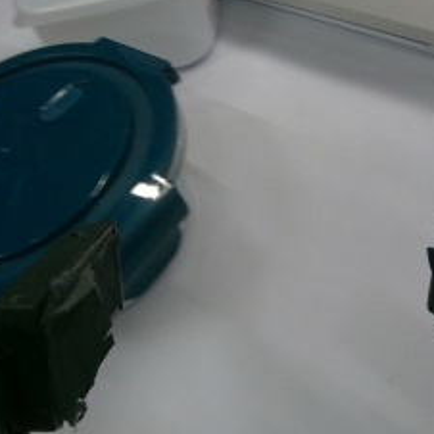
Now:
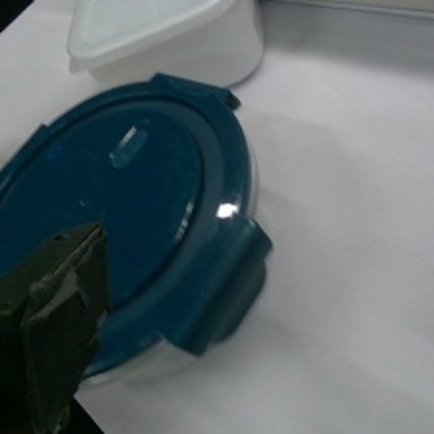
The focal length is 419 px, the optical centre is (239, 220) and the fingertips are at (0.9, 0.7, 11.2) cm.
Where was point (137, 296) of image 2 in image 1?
[45, 243]
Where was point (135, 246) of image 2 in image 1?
[49, 194]
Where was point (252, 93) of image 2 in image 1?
[198, 77]
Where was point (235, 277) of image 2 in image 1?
[147, 235]
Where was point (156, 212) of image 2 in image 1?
[78, 166]
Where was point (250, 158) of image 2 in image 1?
[180, 128]
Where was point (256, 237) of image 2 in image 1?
[173, 200]
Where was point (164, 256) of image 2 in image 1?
[79, 208]
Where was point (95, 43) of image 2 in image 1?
[44, 0]
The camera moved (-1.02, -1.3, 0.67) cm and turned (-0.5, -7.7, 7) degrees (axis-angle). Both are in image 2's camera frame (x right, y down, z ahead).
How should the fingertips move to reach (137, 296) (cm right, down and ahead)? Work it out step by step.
In image 1: (45, 243)
Lens distortion: small
With the camera's turn undone = (45, 243) rotated by (0.5, 7.7, -7) degrees = (113, 257)
Shift in y = 257 - 296 = -39 px
Pixels from centre = 257 - 220 = 37 px
Depth = (focal length * move down - pixels from centre * move ahead) / shift = (419 * (-1.3) - 37 * 0.67) / (-39) = (-544.7 - 24.79) / (-39) = -569.49 / (-39) = 14.6 cm
Right of the camera = (x - centre x) * depth / focal length = (137 - 239) * 14.6 / 419 = -3.6 cm
Down from the camera = (y - centre y) * depth / focal length = (296 - 220) * 14.6 / 419 = 2.6 cm
Offset = (right, down, depth) - fingertips = (-3.6, 2.6, 14.6) - (0.9, 0.7, 11.2) = (-4.5, 1.9, 3.4) cm
Between the fingers? no
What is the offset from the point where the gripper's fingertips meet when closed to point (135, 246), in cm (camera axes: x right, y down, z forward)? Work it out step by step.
In image 1: (49, 194)
Lens distortion: small
With the camera's turn undone = (49, 194) rotated by (0.5, 7.7, -7) degrees = (111, 211)
Shift in y = 211 - 246 = -35 px
Pixels from centre = 211 - 220 = -9 px
Depth = (focal length * move down - pixels from centre * move ahead) / shift = (419 * (-1.3) - (-9) * 0.67) / (-35) = (-544.7 - (-6.03)) / (-35) = -538.67 / (-35) = 15.4 cm
Right of the camera = (x - centre x) * depth / focal length = (135 - 239) * 15.4 / 419 = -3.8 cm
Down from the camera = (y - centre y) * depth / focal length = (246 - 220) * 15.4 / 419 = 1.0 cm
Offset = (right, down, depth) - fingertips = (-3.8, 1.0, 15.4) - (0.9, 0.7, 11.2) = (-4.7, 0.3, 4.2) cm
Between the fingers? no
